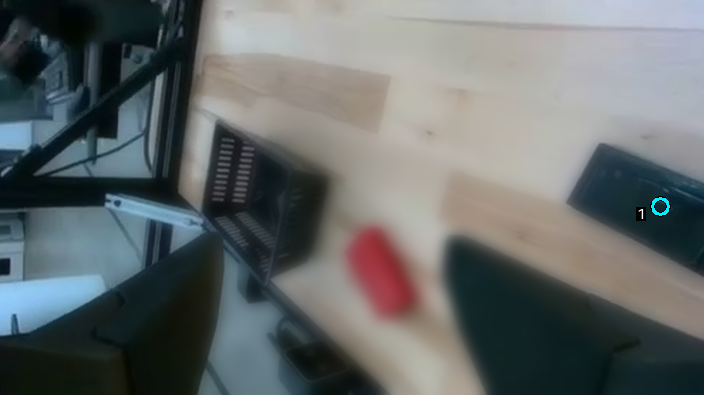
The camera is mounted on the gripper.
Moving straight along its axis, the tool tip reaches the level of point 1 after 9 centimeters.
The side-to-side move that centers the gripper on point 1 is 15 centimeters right.
